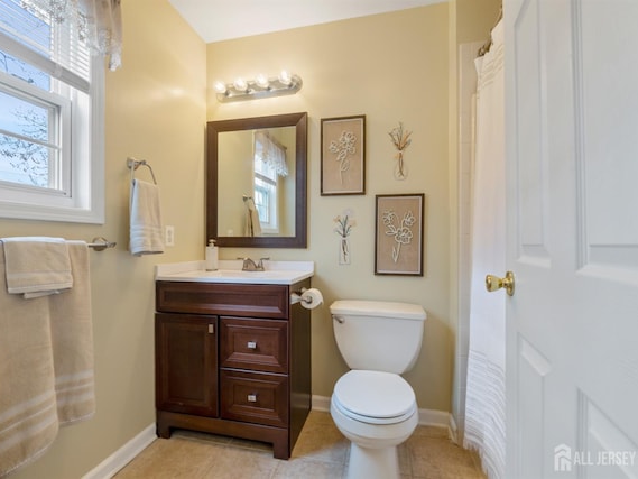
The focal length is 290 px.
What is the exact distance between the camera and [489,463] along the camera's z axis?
4.39 ft

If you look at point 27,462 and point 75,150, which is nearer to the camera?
point 27,462

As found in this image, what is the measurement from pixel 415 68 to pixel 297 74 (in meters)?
0.78

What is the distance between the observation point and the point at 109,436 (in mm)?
1385

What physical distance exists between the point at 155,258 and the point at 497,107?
1.88 m

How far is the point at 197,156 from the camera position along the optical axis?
205cm

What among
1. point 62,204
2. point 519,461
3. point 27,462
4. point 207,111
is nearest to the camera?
point 519,461

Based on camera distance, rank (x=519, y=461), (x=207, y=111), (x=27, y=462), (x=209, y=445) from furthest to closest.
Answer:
(x=207, y=111) > (x=209, y=445) > (x=27, y=462) > (x=519, y=461)

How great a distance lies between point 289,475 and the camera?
140cm

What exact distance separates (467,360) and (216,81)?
2.46 metres

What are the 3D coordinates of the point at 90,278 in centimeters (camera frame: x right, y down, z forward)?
(-99, 17, 125)

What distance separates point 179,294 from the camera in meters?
1.65

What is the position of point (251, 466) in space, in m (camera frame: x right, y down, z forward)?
(-0.33, 1.12, 1.45)

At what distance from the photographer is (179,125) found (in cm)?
187

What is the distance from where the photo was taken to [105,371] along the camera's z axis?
1.37 m

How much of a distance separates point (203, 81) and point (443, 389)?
2640 millimetres

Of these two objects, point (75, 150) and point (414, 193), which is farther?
point (414, 193)

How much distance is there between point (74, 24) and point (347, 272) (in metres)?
1.74

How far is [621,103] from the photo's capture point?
0.39 m

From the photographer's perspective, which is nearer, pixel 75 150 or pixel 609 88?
pixel 609 88

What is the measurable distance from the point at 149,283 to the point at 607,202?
185 centimetres

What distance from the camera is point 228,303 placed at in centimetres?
158

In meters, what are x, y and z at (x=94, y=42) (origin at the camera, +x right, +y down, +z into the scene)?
(-0.89, -0.78, 1.15)
